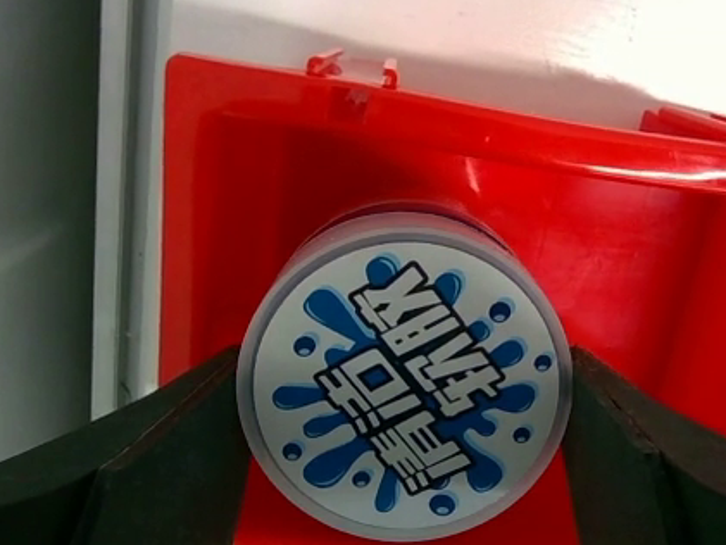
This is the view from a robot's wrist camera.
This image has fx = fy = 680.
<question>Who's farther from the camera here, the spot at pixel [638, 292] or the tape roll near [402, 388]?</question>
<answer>The spot at pixel [638, 292] is farther.</answer>
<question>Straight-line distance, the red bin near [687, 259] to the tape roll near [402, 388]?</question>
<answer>The distance is about 135 mm.</answer>
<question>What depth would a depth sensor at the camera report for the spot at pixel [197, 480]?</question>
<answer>Estimated at 113 mm.</answer>
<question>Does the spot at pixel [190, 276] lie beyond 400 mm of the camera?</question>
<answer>No</answer>
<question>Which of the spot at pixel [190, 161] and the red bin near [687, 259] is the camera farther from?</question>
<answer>The red bin near [687, 259] is further.</answer>
